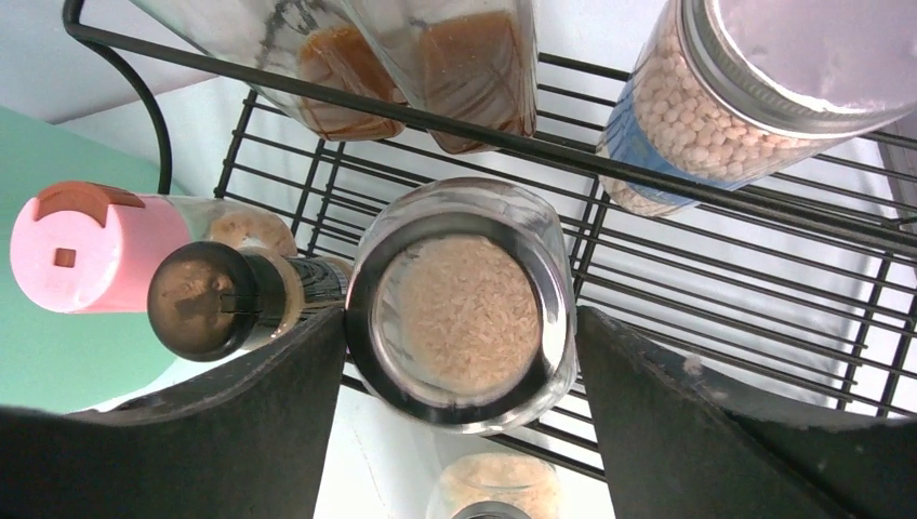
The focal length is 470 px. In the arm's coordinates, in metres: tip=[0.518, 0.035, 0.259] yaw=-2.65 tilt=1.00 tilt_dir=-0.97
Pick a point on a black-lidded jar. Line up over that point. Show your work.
Black-lidded jar: pixel (230, 296)
Going straight down, the gripper lands at: (460, 314)
Offset right in the image: about -0.075 m
Offset up in the image: about 0.005 m
Image right, in the arm's axes = (cos(yaw), sin(yaw)) = (cos(-2.65), sin(-2.65)) = (-0.882, -0.472)
Image up, in the arm's axes = (-sin(yaw), cos(yaw)) = (0.472, -0.882)
Move = offset right * image right + offset up * image up = -0.075 * (-0.882, -0.472) + 0.005 * (0.472, -0.882) = (0.069, 0.031) m
Target = tip + move = (0.518, 0.035) + (0.069, 0.031) = (0.587, 0.066) m
Distance to move = sqrt(0.069^2 + 0.031^2) = 0.076 m
Lined up before moving (within 0.02 m)? 0.076 >= 0.02, so no
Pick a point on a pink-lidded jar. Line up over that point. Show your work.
Pink-lidded jar: pixel (96, 233)
Going straight down, the gripper lands at: (460, 314)
Offset right in the image: about -0.125 m
Offset up in the image: about 0.027 m
Image right, in the arm's axes = (cos(yaw), sin(yaw)) = (cos(-2.65), sin(-2.65)) = (-0.882, -0.472)
Image up, in the arm's axes = (-sin(yaw), cos(yaw)) = (0.472, -0.882)
Move = offset right * image right + offset up * image up = -0.125 * (-0.882, -0.472) + 0.027 * (0.472, -0.882) = (0.123, 0.035) m
Target = tip + move = (0.518, 0.035) + (0.123, 0.035) = (0.641, 0.070) m
Distance to move = sqrt(0.123^2 + 0.035^2) = 0.128 m
Lined up before moving (within 0.02 m)? 0.128 >= 0.02, so no
